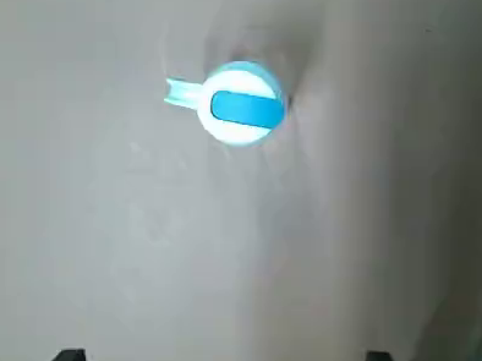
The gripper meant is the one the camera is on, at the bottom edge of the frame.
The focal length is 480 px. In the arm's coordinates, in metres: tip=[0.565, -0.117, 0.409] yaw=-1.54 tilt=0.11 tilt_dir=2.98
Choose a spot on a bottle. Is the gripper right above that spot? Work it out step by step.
Bottle: at (240, 110)
Going straight down, the gripper lands at: (260, 164)
Error right in the picture ≈ -0.010 m
Error up in the picture ≈ 0.070 m
Picture right, in the arm's axes = (cos(yaw), sin(yaw)) = (cos(-1.54), sin(-1.54)) = (0.031, -1.000)
Picture up, in the arm's axes = (-sin(yaw), cos(yaw)) = (1.000, 0.031)
Move = error right · picture right + error up · picture up = -0.010 · (0.031, -1.000) + 0.070 · (1.000, 0.031) = (0.070, 0.012) m
New position = tip + move = (0.565, -0.117) + (0.070, 0.012) = (0.635, -0.105) m
Length of the move = √(0.070² + 0.012²) = 0.071 m
Lined up (within 0.02 m)? 0.071 ≥ 0.02, so no
